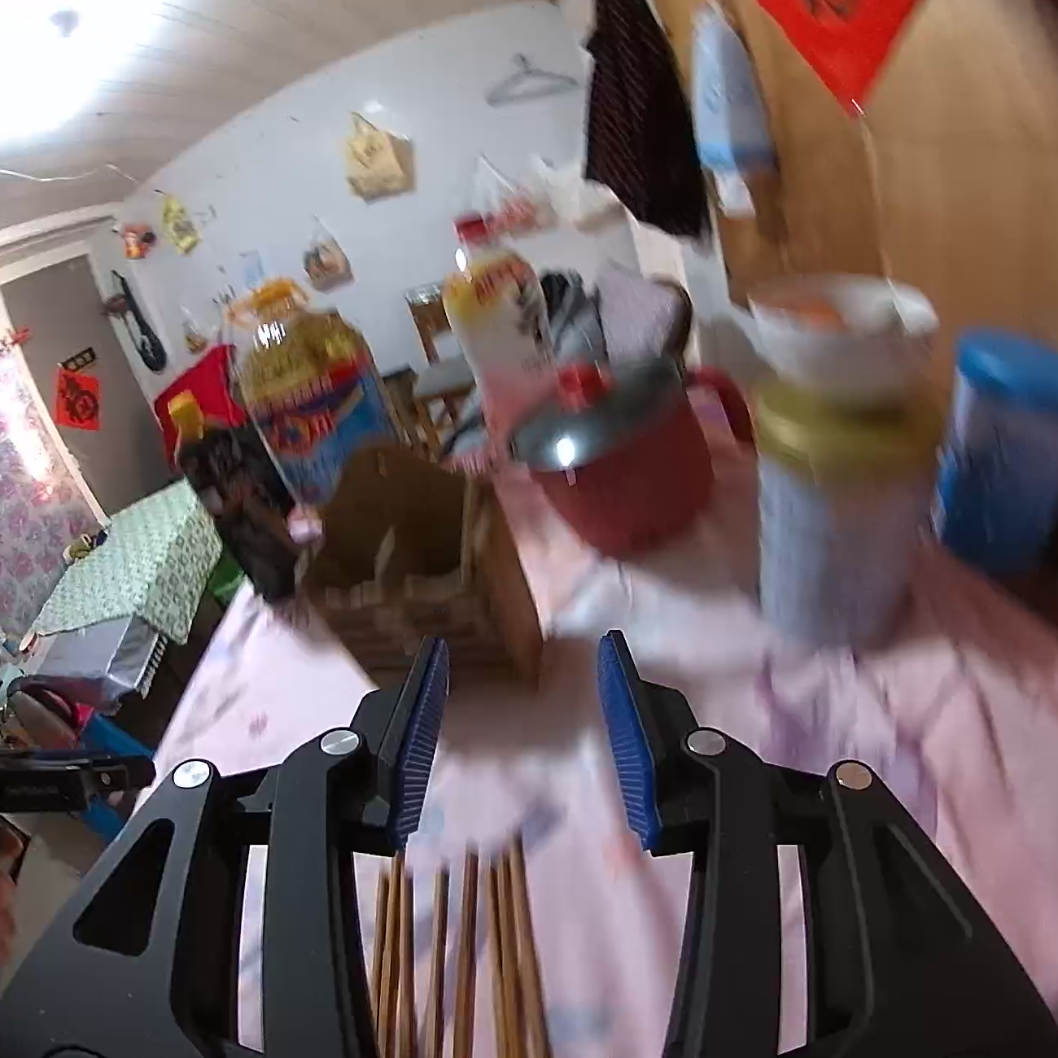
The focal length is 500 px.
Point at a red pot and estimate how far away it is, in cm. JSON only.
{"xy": [614, 449], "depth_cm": 36.8}
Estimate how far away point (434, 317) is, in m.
2.37
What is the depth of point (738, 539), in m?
0.42
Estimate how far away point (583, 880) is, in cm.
23.8
